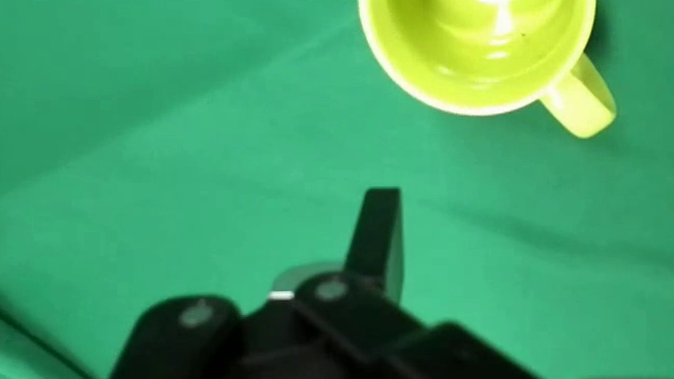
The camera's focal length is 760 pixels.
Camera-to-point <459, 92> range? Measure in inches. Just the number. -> 11.8
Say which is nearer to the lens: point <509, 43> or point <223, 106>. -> point <509, 43>
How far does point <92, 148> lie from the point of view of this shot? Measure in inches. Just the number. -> 17.4
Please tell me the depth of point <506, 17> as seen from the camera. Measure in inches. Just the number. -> 13.7
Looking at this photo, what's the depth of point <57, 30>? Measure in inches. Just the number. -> 16.4
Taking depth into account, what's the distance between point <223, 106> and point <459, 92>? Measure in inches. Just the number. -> 6.1
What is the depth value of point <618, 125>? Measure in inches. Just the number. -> 14.2
